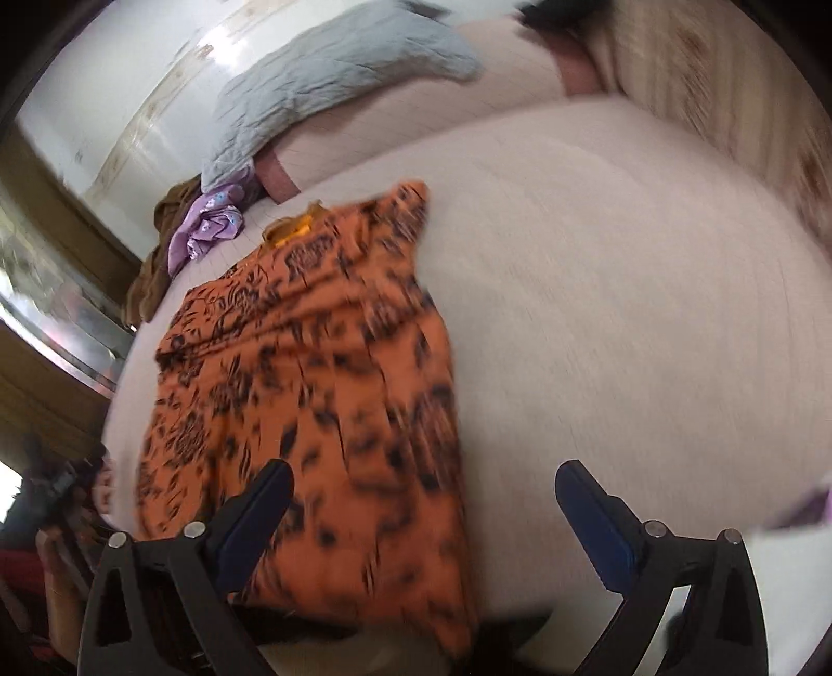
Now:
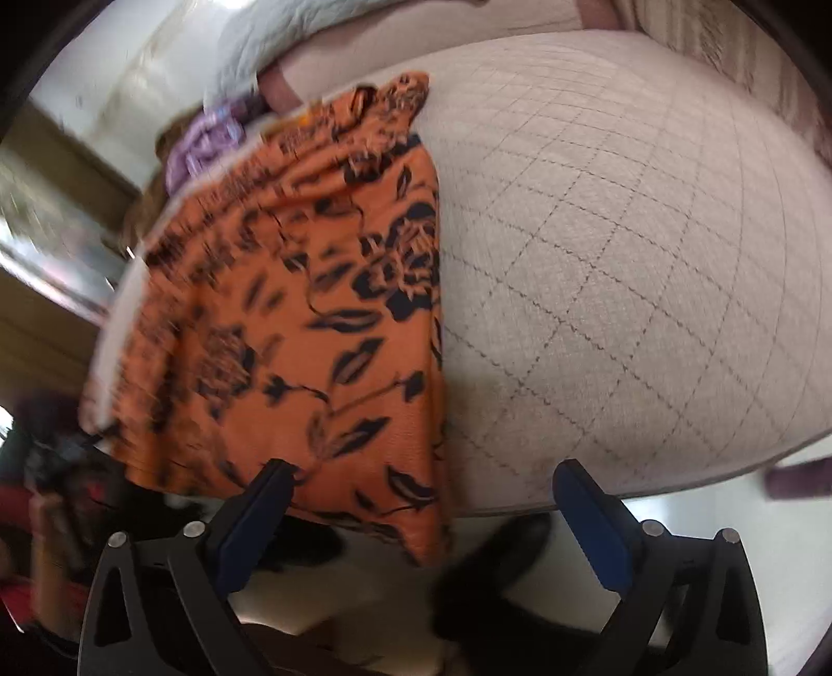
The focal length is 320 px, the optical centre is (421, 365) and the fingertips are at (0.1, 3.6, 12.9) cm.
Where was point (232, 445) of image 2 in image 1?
[283, 572]
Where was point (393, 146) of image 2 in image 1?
[406, 307]
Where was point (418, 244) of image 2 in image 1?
[440, 425]
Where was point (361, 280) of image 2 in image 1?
[391, 450]
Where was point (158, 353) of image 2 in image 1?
[190, 472]
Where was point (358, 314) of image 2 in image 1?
[392, 482]
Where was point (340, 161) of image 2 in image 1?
[352, 301]
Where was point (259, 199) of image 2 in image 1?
[276, 336]
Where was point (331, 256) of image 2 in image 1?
[360, 419]
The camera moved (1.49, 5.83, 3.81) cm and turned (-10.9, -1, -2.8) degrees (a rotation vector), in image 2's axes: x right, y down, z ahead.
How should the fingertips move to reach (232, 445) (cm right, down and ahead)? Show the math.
Match in image 1: (283, 572)
Lens distortion: too large to triangulate
Depth by eye ≈ 15.5 cm
Right of the camera ≈ -10.8 cm
Down from the camera ≈ 4.5 cm
From the fingertips = (right, down, depth) − fingertips = (-10.8, 4.5, 15.5) − (0.1, 3.6, 12.9) = (-10.9, 0.9, 2.6) cm
If I closed now, would that point be between the fingertips? no
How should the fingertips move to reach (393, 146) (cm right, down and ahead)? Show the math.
Match in image 1: (406, 307)
Lens distortion: too large to triangulate
Depth by eye ≈ 18.6 cm
Right of the camera ≈ -2.0 cm
Down from the camera ≈ -15.4 cm
From the fingertips = (right, down, depth) − fingertips = (-2.0, -15.4, 18.6) − (0.1, 3.6, 12.9) = (-2.1, -19.0, 5.7) cm
If I closed now, would that point be between the fingertips? no
